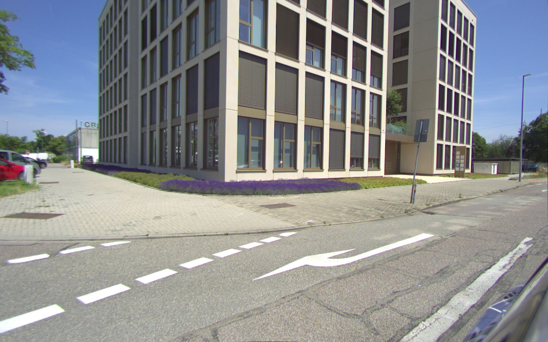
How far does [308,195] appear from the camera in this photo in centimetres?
1315

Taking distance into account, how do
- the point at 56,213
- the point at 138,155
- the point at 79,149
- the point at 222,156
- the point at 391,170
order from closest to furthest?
the point at 56,213
the point at 222,156
the point at 138,155
the point at 391,170
the point at 79,149

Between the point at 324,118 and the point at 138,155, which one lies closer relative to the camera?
the point at 324,118

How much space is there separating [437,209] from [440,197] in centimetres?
305

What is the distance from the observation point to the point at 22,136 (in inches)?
2355

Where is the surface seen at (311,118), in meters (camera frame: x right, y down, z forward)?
(2.86, -3.32, 19.71)

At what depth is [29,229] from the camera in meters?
6.35

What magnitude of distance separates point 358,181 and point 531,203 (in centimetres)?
883

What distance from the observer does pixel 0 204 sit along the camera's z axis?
351 inches

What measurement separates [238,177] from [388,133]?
2032 cm

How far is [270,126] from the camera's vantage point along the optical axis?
56.7 ft

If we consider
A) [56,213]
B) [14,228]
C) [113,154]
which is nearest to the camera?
[14,228]

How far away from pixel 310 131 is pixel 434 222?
12.7 m

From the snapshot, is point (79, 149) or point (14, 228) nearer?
point (14, 228)

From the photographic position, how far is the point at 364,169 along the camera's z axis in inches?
945

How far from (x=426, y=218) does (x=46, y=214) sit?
36.3 ft

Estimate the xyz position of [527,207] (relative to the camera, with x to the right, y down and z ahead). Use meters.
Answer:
(9.90, 1.47, 10.91)

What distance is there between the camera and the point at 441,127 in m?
34.8

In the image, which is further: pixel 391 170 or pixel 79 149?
pixel 79 149

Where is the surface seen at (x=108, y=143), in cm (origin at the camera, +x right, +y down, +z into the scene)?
(-2260, -322, 3961)

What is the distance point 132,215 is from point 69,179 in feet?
46.5

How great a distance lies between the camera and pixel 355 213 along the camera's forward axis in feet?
31.1

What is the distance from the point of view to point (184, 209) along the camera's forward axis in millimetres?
8909
